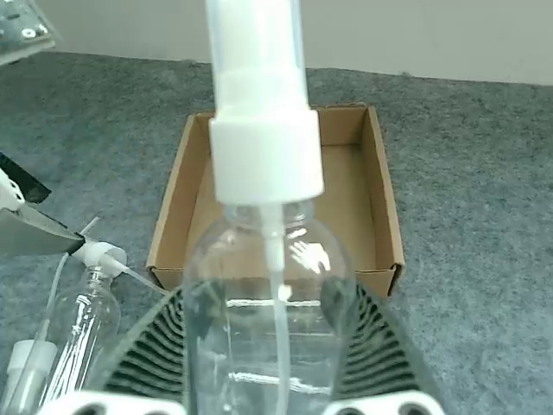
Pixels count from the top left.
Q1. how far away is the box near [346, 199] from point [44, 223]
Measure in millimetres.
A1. Between point [44, 223] and the box near [346, 199], the distance is 203 mm.

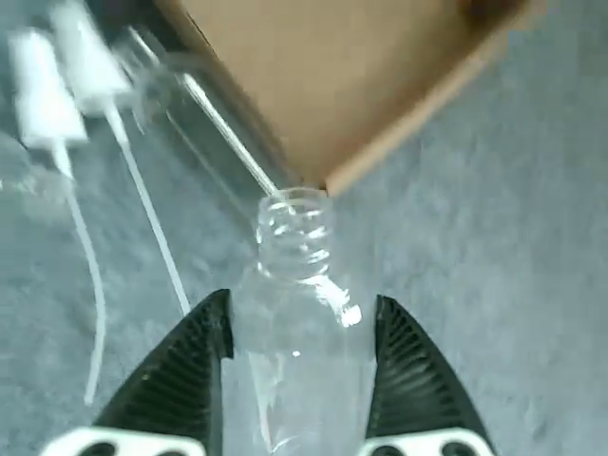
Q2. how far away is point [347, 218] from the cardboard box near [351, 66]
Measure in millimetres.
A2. Between the cardboard box near [351, 66] and point [347, 218], the distance is 79 mm.

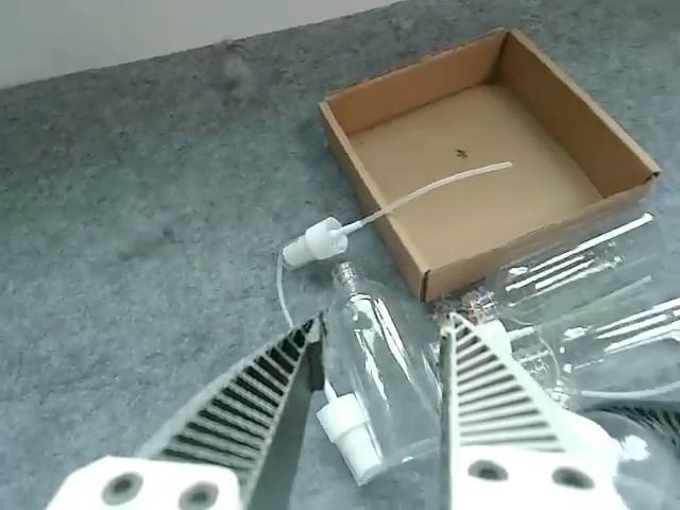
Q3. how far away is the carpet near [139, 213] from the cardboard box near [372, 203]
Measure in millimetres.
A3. Between the cardboard box near [372, 203] and the carpet near [139, 213], the distance is 171 mm.

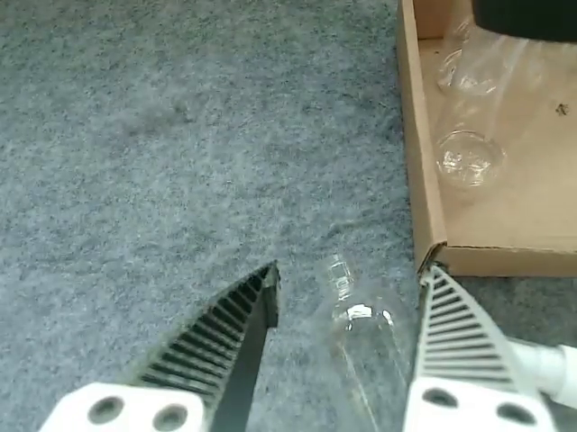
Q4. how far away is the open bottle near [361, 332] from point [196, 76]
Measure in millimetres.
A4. Between point [196, 76] and the open bottle near [361, 332], the distance is 185 mm.

